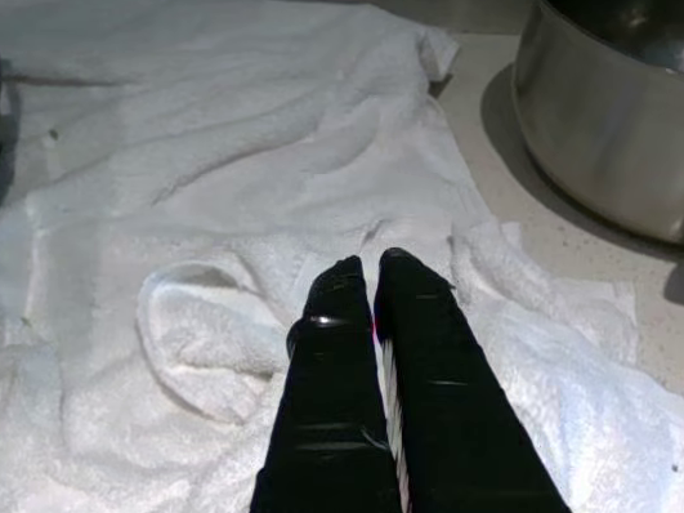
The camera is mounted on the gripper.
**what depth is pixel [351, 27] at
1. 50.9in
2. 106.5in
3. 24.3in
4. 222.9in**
3.

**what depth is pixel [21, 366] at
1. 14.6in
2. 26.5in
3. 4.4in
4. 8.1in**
1.

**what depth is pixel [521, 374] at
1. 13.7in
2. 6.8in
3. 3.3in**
1.

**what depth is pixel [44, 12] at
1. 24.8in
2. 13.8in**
1.

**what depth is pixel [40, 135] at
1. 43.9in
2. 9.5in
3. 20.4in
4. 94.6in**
3.

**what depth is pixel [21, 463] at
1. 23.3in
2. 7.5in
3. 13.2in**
3.

